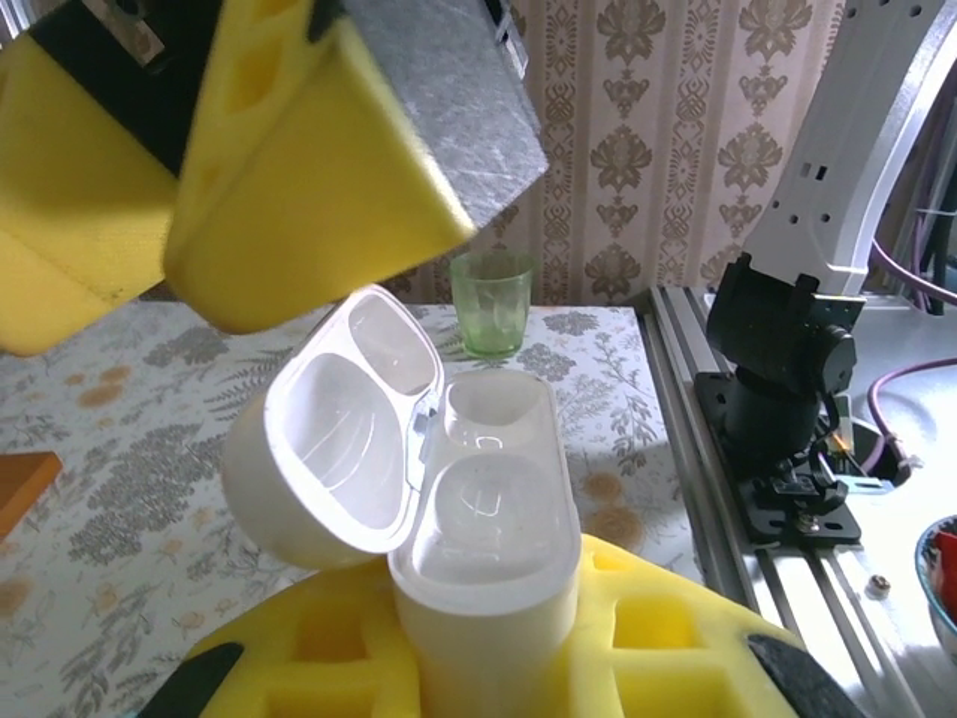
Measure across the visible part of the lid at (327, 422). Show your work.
Physical size: about 2.1 cm
Opposite edges: (276, 377), (417, 502)
Apparent size = sqrt((417 - 276)^2 + (502 - 377)^2) = 188 px
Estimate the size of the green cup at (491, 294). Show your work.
Physical size: about 11.2 cm
Opposite edges: (491, 250), (491, 358)
Apparent size = 358 - 250 = 108 px
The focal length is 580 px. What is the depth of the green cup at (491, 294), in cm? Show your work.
Depth = focal length * physical size / apparent size = 580 * 11.2 / 108 = 60.1 cm
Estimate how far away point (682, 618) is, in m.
0.067
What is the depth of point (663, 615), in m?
0.068
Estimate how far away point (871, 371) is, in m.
0.552
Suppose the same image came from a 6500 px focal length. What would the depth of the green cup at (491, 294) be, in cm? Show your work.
Depth = focal length * physical size / apparent size = 6500 * 11.2 / 108 = 674.1 cm
